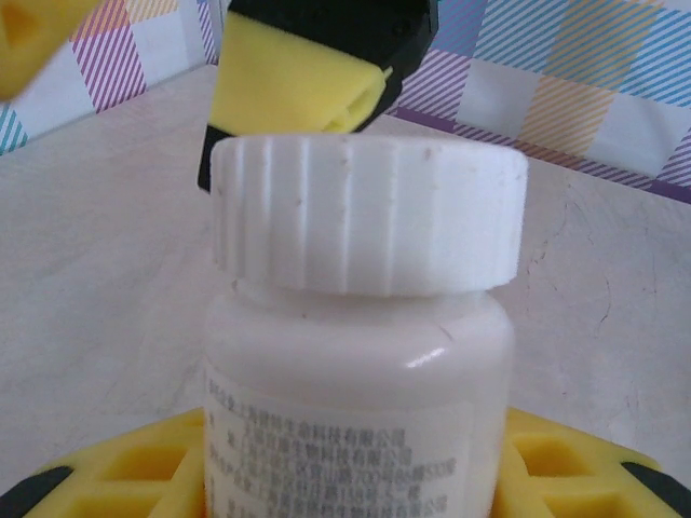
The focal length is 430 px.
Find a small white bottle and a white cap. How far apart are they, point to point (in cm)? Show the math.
Small white bottle: at (361, 344), depth ≈ 4.7 cm
White cap: at (358, 215), depth ≈ 4.4 cm
Difference in the image plane ≈ 1.4 cm
Depth difference = 4.7 - 4.4 = 0.3 cm
Straight-line distance = √(difference in the image plane² + depth difference²) = √(1.4² + 0.3²) = 1.4 cm
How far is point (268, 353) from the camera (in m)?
0.049
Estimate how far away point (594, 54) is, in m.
0.484
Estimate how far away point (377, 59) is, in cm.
12.3
